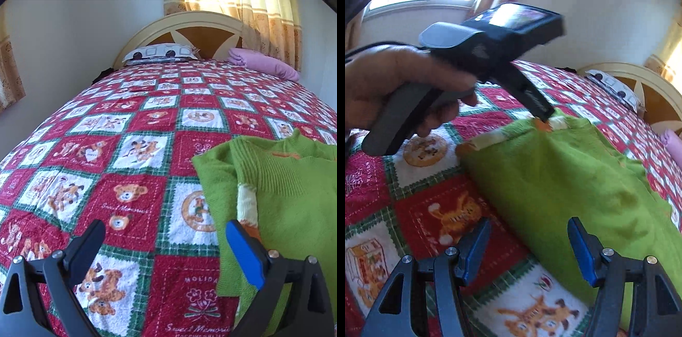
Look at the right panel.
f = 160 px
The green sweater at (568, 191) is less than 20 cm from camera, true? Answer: yep
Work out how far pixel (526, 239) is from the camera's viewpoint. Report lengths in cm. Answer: around 11.4 cm
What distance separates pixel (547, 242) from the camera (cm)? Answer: around 10.9 cm
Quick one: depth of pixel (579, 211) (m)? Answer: around 0.135 m
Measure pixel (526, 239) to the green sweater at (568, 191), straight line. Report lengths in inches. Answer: around 2.5 in
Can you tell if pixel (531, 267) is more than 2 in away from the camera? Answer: yep
